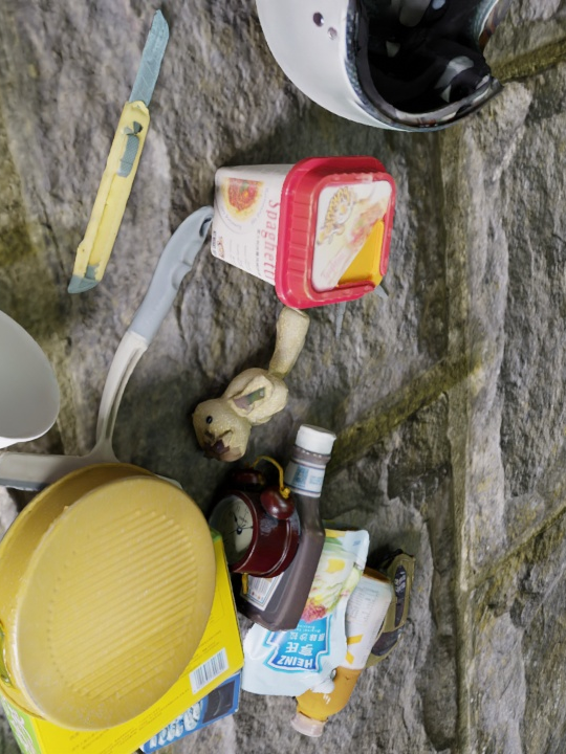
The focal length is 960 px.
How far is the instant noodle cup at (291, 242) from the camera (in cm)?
78.0
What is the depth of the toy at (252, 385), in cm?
85.6
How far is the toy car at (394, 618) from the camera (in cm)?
112.7
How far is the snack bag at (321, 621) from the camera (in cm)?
98.9
